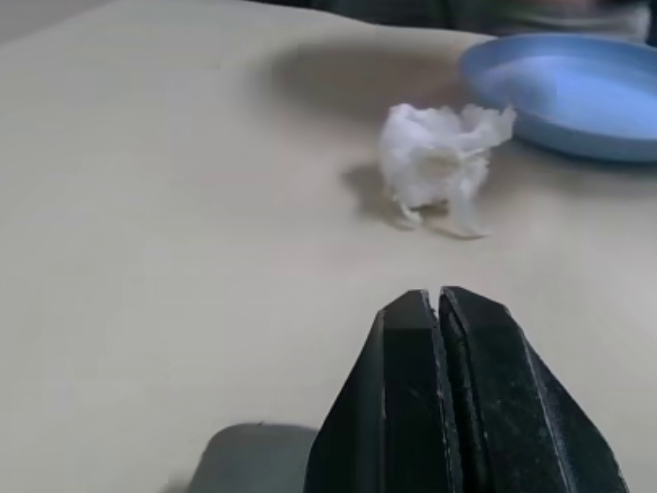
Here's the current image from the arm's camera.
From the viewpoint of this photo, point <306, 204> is 13 in away.
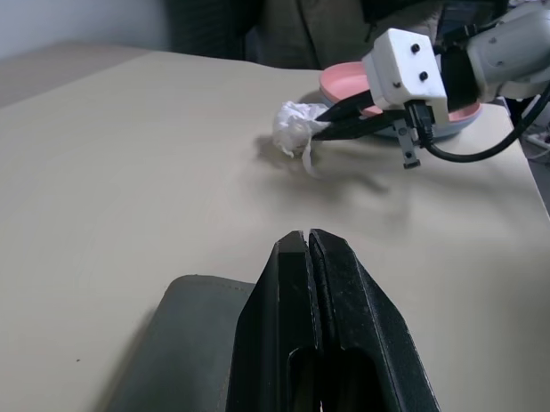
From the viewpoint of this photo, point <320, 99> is 18 in away.
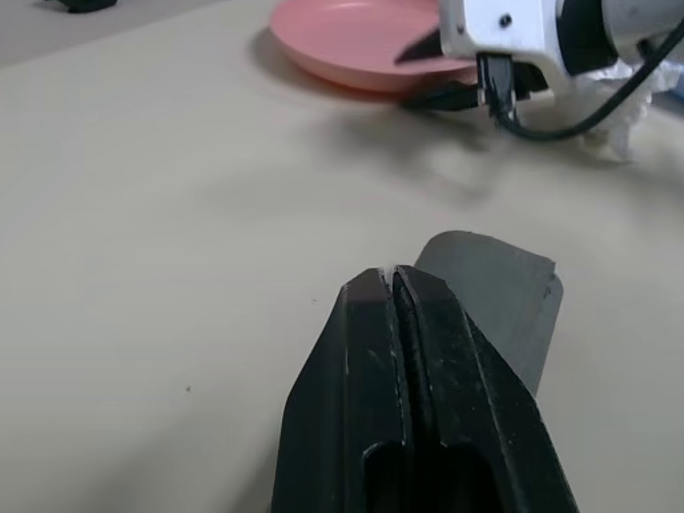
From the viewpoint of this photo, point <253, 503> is 6 in away.
